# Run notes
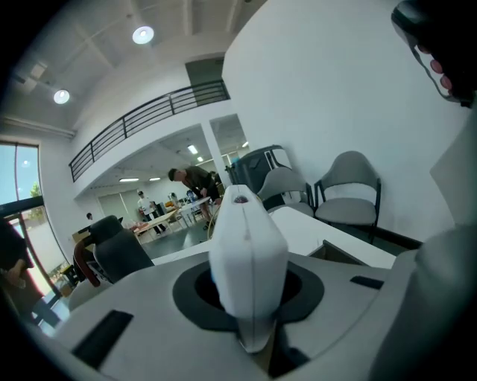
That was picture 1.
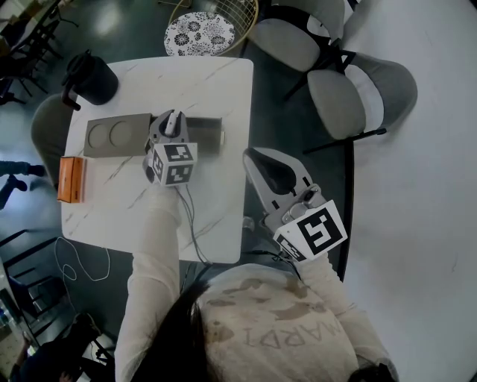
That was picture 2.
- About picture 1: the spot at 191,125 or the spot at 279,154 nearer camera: The spot at 279,154.
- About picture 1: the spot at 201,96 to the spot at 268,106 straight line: 8 feet.
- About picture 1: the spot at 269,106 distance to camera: 5 feet.
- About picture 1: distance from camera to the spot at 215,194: 7 feet.
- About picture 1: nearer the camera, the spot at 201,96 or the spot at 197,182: The spot at 197,182.
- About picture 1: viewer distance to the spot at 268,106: 5 feet.
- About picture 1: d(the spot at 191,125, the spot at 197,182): 5 feet.
